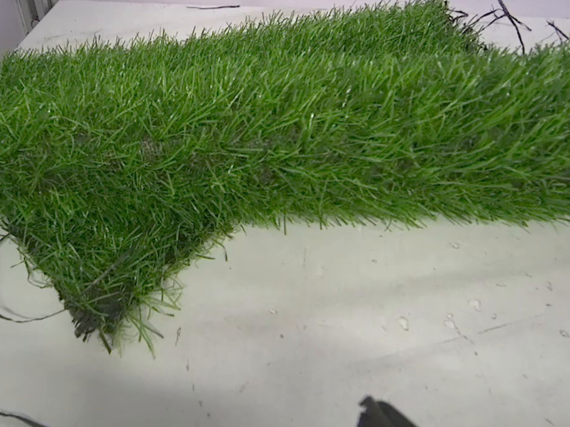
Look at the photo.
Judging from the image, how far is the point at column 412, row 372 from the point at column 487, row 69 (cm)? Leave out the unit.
13.1
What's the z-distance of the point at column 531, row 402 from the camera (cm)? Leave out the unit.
19.5
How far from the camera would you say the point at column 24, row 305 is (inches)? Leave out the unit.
7.0
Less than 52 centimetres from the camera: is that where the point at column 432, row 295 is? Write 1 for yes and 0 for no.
1
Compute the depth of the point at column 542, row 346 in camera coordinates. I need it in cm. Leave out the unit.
21.1
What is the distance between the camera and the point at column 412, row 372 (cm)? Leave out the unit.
19.4
